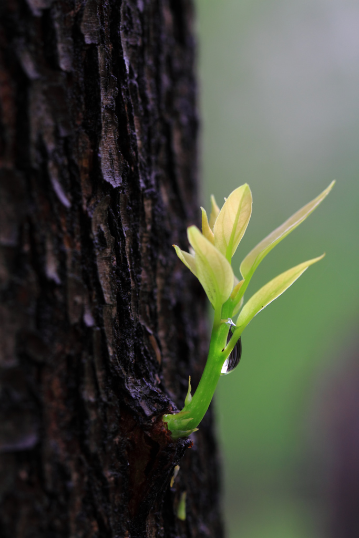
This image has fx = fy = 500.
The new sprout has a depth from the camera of 3 inches.
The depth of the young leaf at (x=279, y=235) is 3 inches.
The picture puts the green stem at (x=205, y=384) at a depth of 3 inches.
